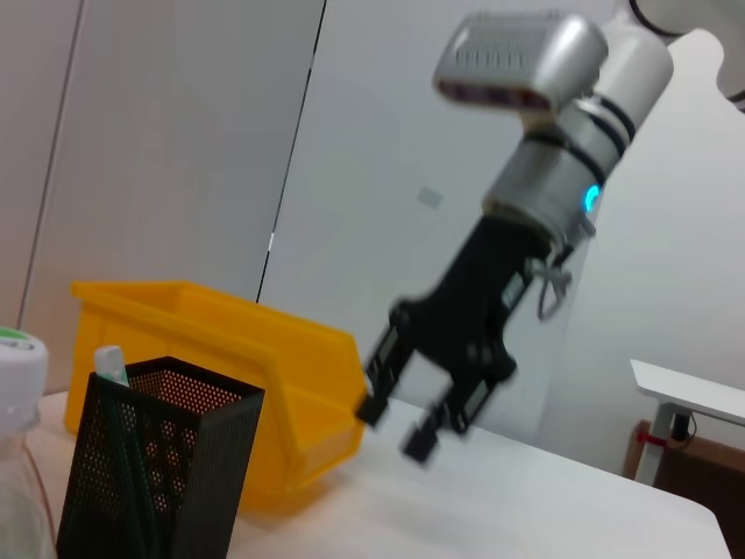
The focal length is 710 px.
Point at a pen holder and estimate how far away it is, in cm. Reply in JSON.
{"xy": [164, 443], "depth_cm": 36.7}
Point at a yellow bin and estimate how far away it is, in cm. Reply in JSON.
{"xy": [304, 361], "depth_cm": 61.3}
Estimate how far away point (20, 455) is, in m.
0.176
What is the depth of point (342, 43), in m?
0.922
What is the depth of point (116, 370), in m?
0.377
